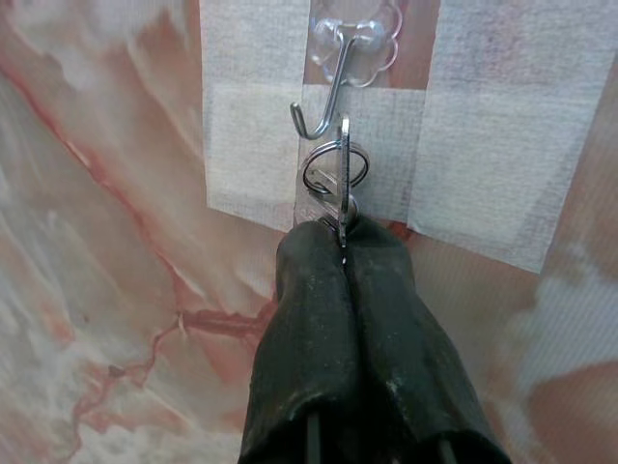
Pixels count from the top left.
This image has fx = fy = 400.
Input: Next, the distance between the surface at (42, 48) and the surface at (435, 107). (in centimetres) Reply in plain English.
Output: distance from the surface at (42, 48) to the surface at (435, 107) is roughly 14.5 cm
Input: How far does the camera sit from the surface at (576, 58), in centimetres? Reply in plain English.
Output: The surface at (576, 58) lies at roughly 7.8 cm from the camera.
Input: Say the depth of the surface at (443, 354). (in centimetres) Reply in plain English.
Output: Relative to the camera, the surface at (443, 354) sits at a depth of 6.1 cm.
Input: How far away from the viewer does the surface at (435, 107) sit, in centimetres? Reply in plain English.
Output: The z-distance from the camera to the surface at (435, 107) is 9.3 cm.
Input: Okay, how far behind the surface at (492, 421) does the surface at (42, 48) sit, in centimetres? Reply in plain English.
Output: Subtracting the depth of the surface at (492, 421) from that of the surface at (42, 48) gives 2.5 cm.
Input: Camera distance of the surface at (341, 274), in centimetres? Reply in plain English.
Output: The distance between the lens and the surface at (341, 274) is 8.5 cm.
